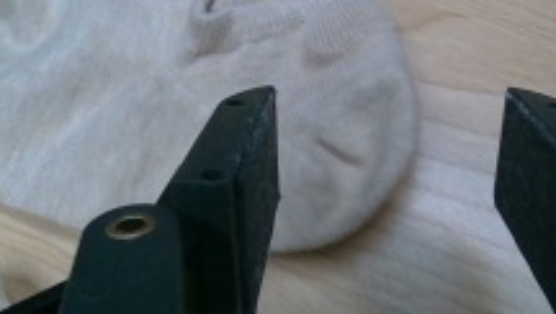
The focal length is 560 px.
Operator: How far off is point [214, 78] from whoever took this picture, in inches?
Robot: Around 5.5 in
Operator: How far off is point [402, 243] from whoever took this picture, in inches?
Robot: Around 4.9 in
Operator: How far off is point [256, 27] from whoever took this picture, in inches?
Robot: Around 5.8 in
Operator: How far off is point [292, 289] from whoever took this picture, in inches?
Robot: Around 4.9 in
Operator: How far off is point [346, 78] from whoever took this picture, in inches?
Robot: Around 5.2 in
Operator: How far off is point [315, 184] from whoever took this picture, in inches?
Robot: Around 4.9 in
